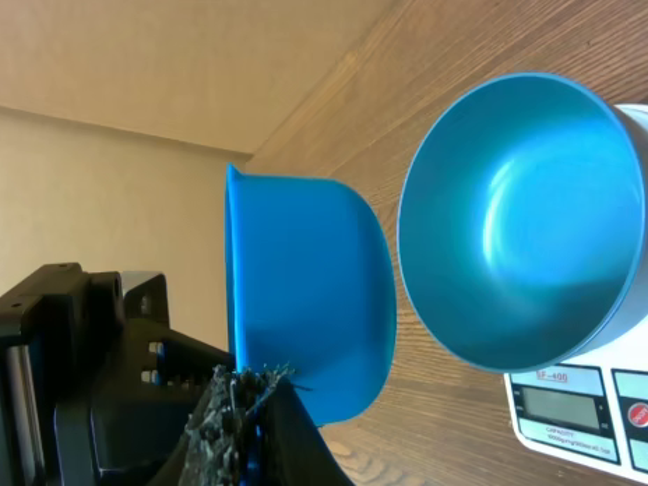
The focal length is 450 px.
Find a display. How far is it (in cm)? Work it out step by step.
Position in the image: (557, 407)
Edge pixels: (523, 398), (597, 414)
Apparent span = √((597 - 523)² + (414 - 398)²) = 76 px
True span ≈ 4.6 cm
Distance = focal length · true span / apparent span = 450 · 4.6 / 76 = 27.2 cm
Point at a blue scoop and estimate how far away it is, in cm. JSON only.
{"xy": [306, 253], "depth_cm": 11.0}
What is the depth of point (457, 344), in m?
0.281
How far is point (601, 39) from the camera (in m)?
0.306
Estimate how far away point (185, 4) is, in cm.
56.6
